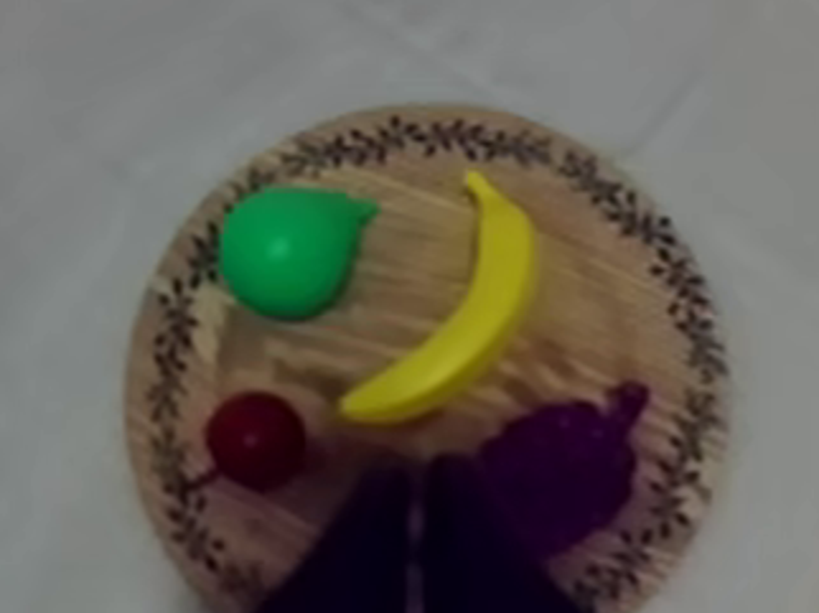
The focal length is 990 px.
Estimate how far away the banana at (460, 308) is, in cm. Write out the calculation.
Real size ~ 12.5 cm
Edge pixels: (397, 421), (517, 206)
Size in pixels = sqrt((517 - 397)**2 + (421 - 206)**2) = 246 px
Distance from the camera = focal length * real size / size in pixels = 990 * 12.5 / 246 = 50.3 cm
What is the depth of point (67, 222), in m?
0.529
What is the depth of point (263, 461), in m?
0.453
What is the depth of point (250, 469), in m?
0.453
